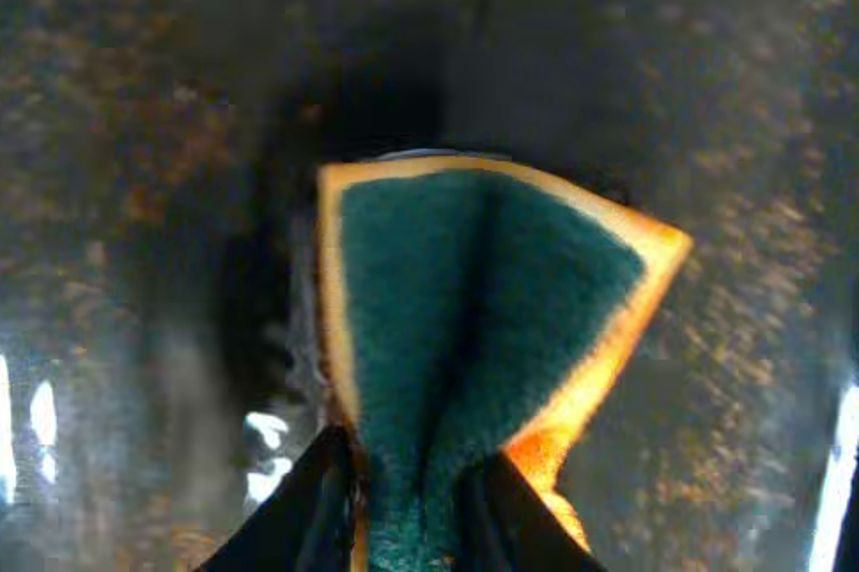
Operator: Looking at this photo, what's the depth of the sponge at (x=495, y=273)? (in inches) Digits only.
Robot: 3.5
Operator: Figure out whether the sponge at (x=495, y=273) lies left or right of the hand.
Robot: right
Operator: Homework: in the wrist camera image, how far above or below the gripper axis is the sponge at (x=495, y=273)? (in inches)
Robot: up: 1.2
